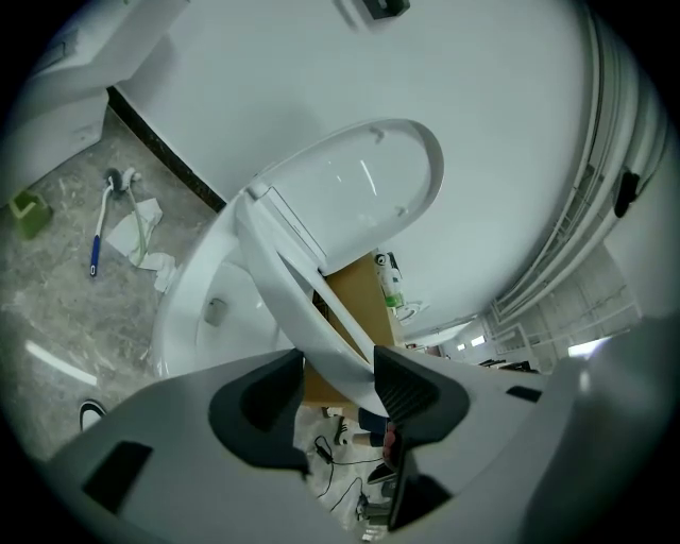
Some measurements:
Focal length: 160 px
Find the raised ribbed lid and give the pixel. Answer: No raised ribbed lid in view, so I can't say.
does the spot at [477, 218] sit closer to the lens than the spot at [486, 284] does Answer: Yes
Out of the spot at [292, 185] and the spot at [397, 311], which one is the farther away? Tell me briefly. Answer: Probably the spot at [397, 311].
